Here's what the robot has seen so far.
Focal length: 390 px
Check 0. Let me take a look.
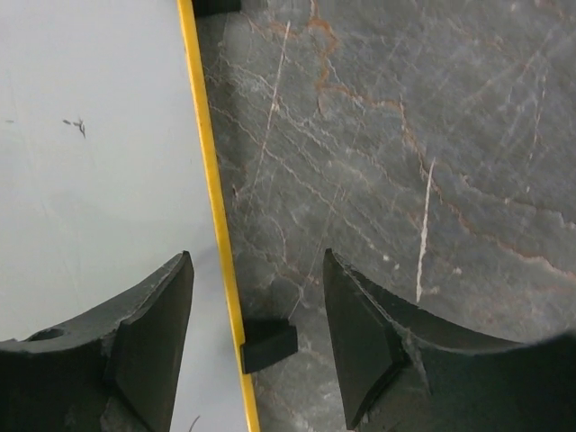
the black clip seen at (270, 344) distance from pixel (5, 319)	14.3 cm
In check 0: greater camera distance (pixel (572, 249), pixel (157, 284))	pixel (572, 249)
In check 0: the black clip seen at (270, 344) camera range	17.9 cm
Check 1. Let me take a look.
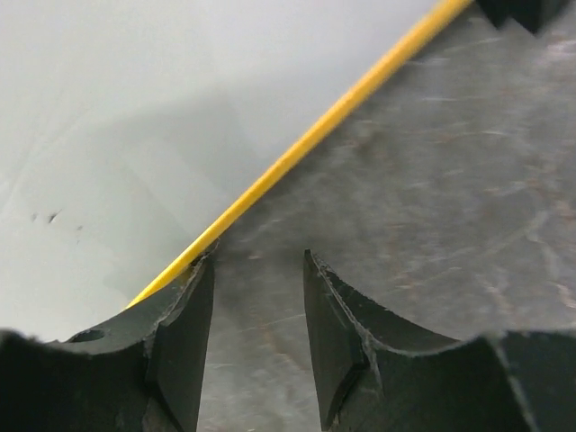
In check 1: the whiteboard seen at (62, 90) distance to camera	12.9 cm
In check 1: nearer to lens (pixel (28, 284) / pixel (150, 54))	pixel (150, 54)
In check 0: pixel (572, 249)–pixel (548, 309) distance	3.1 cm
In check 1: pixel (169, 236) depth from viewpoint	14.9 cm
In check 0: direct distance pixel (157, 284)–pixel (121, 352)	3.3 cm
